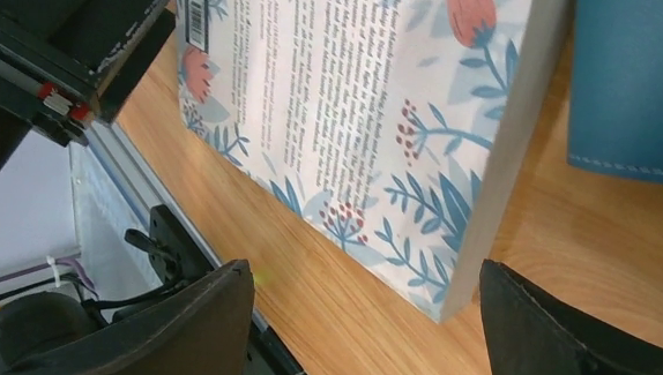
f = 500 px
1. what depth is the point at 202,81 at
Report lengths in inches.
10 inches
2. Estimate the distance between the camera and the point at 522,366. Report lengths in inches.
4 inches
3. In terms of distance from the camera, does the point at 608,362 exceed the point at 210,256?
No
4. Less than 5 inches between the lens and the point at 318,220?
No
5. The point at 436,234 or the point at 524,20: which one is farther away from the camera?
The point at 436,234
